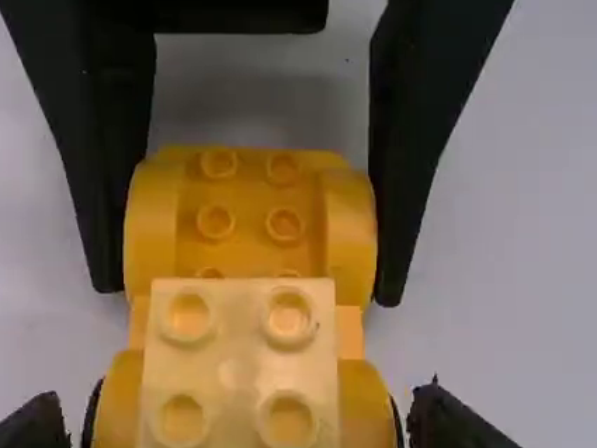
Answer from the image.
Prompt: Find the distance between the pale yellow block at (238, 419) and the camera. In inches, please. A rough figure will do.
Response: 4 in from the camera.

